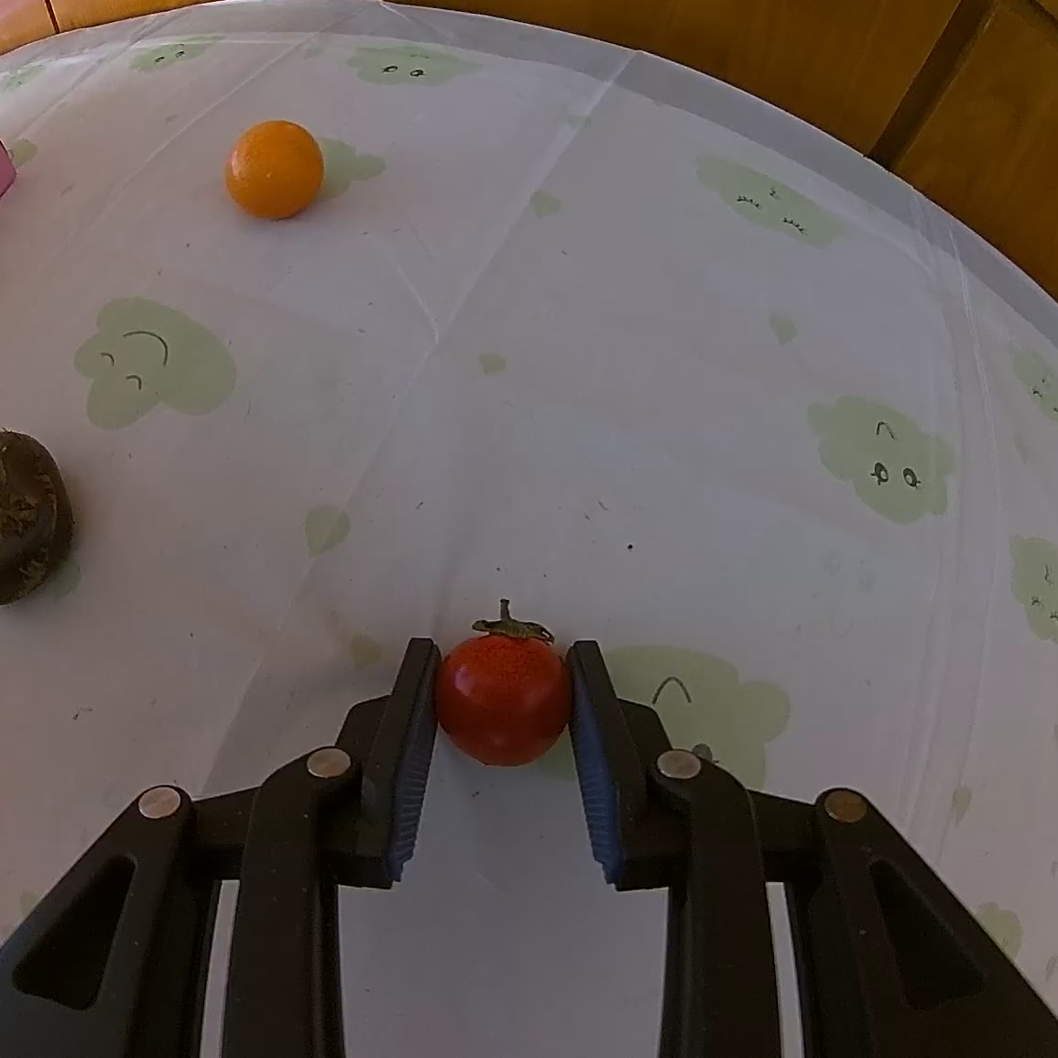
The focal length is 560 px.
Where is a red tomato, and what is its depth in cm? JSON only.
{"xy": [501, 688], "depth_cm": 10.3}
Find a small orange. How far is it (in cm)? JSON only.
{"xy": [272, 170], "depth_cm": 14.5}
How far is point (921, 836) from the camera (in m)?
0.11
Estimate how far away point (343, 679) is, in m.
0.12
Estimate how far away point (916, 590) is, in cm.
14.0
